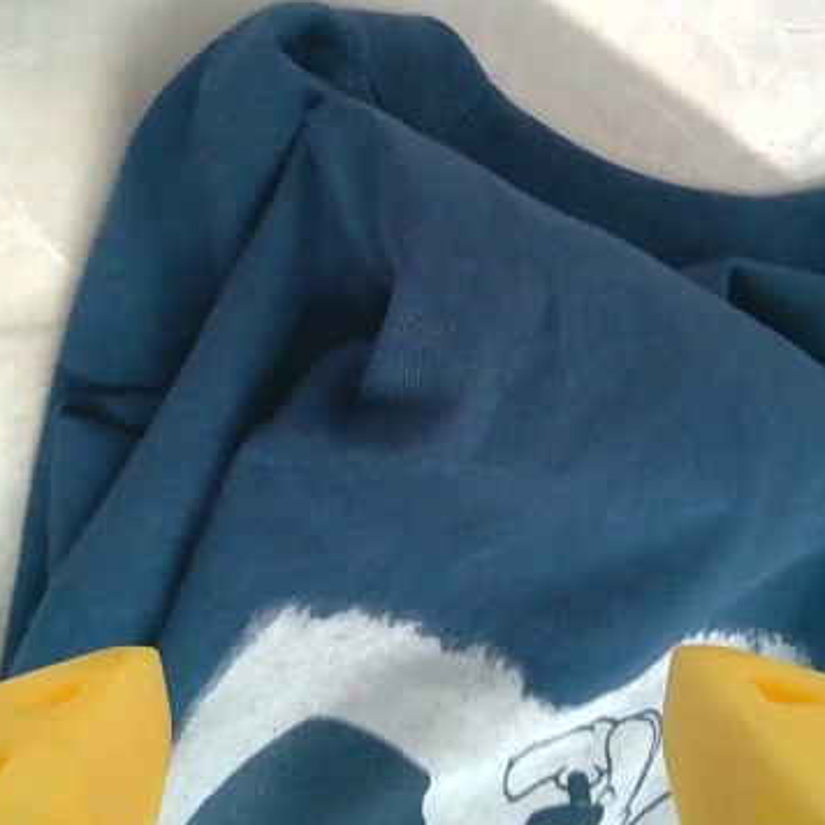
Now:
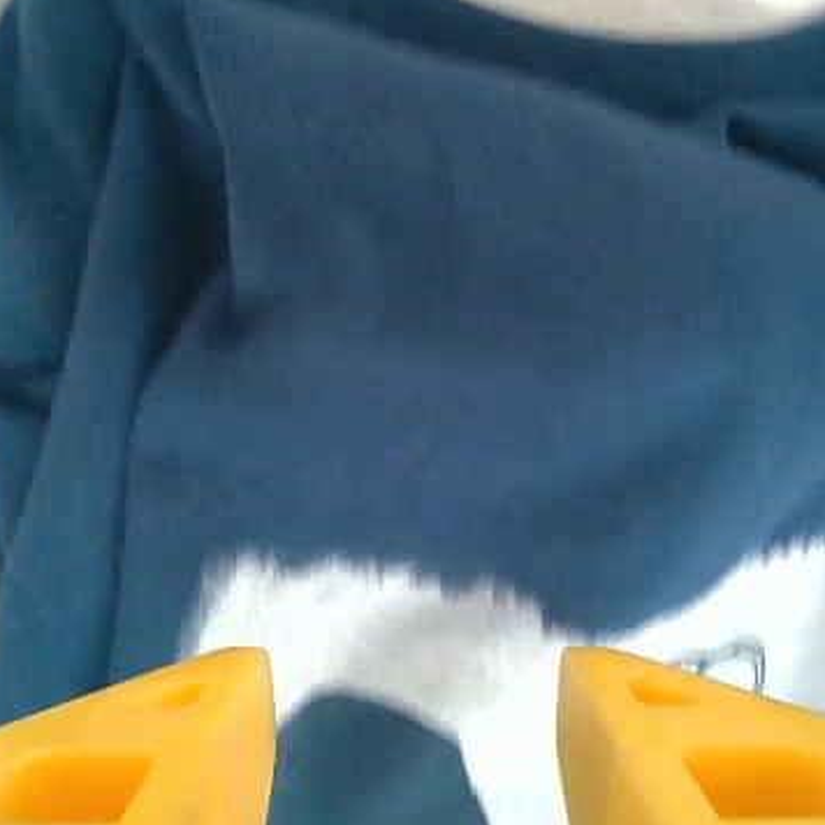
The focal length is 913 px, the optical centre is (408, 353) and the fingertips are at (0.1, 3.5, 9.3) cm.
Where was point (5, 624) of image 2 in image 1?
[50, 619]
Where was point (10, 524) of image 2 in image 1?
[72, 527]
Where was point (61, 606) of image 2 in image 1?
[111, 614]
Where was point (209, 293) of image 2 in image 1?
[321, 370]
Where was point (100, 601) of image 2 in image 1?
[150, 616]
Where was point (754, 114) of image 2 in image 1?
[751, 271]
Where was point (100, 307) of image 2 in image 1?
[215, 357]
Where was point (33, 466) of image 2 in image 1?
[112, 480]
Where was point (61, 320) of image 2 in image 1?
[162, 354]
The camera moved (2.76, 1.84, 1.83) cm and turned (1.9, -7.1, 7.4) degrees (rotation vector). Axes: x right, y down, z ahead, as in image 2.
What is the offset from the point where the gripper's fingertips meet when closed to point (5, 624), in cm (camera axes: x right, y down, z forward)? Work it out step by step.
Same point in image 1: (50, 619)
Lens distortion: small
With the camera's turn undone = (50, 619) rotated by (-1.9, 7.1, -7.4) degrees = (209, 677)
Disparity in x = 209 - 5 = 204 px
Pixels from centre = 209 - 408 = -199 px
Depth = (focal length * move right - pixels from centre * move ahead) / disparity = (913 * 2.76 - (-199) * 1.83) / 204 = (2519.88 - (-364.17)) / 204 = 2884.05 / 204 = 14.1 cm
Right of the camera = (x - centre x) * depth / focal length = (5 - 408) * 14.1 / 913 = -6.2 cm
Down from the camera = (y - centre y) * depth / focal length = (624 - 353) * 14.1 / 913 = 4.2 cm
Offset = (right, down, depth) - fingertips = (-6.2, 4.2, 14.1) - (0.1, 3.5, 9.3) = (-6.3, 0.7, 4.8) cm
Between the fingers? no
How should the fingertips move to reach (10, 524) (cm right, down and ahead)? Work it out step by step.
Same point in image 1: (72, 527)
Lens distortion: small
With the camera's turn undone = (72, 527) rotated by (-1.9, 7.1, -7.4) degrees = (219, 585)
Disparity in x = 219 - 10 = 209 px
Pixels from centre = 219 - 408 = -189 px
Depth = (focal length * move right - pixels from centre * move ahead) / disparity = (913 * 2.76 - (-189) * 1.83) / 209 = (2519.88 - (-345.87)) / 209 = 2865.75 / 209 = 13.7 cm
Right of the camera = (x - centre x) * depth / focal length = (10 - 408) * 13.7 / 913 = -6.0 cm
Down from the camera = (y - centre y) * depth / focal length = (524 - 353) * 13.7 / 913 = 2.6 cm
Offset = (right, down, depth) - fingertips = (-6.0, 2.6, 13.7) - (0.1, 3.5, 9.3) = (-6.1, -0.9, 4.4) cm
Between the fingers? no
